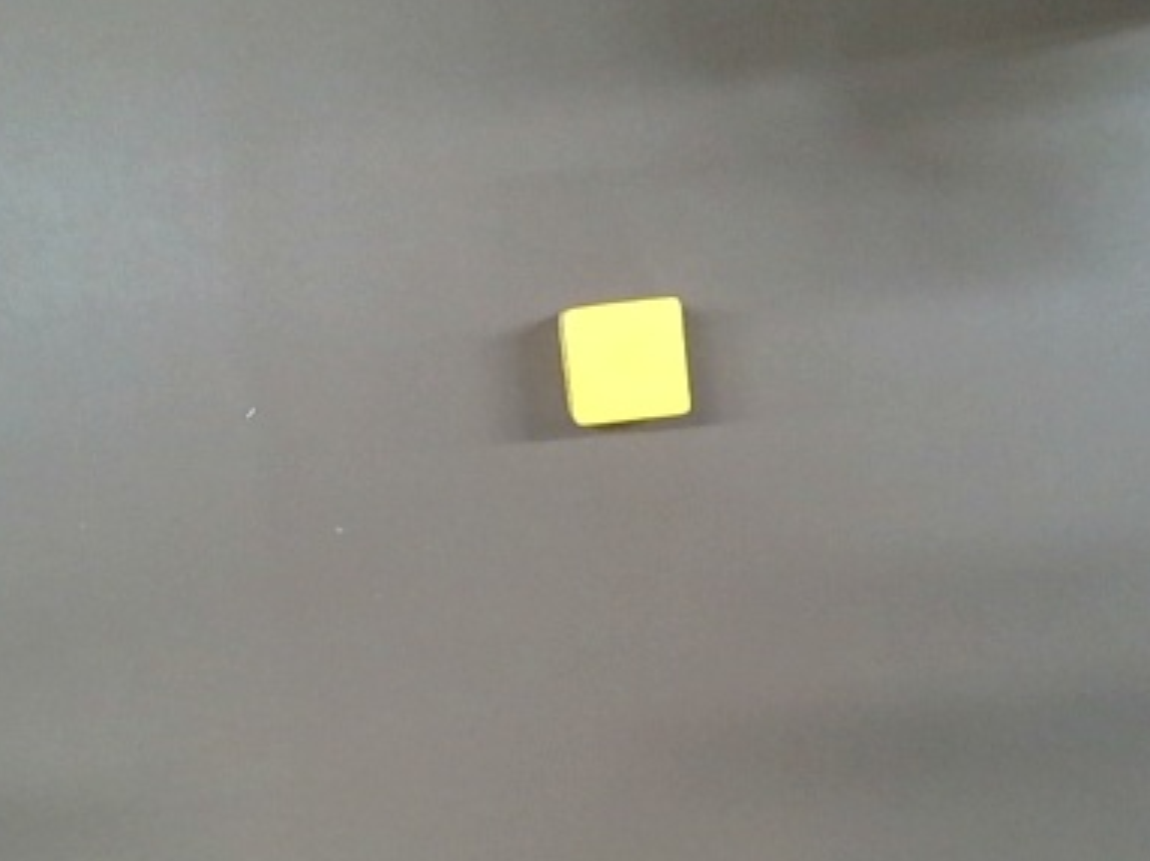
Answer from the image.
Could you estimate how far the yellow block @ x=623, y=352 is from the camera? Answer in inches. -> 19.1 inches.
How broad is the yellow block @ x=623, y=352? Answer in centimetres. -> 5.1 centimetres.
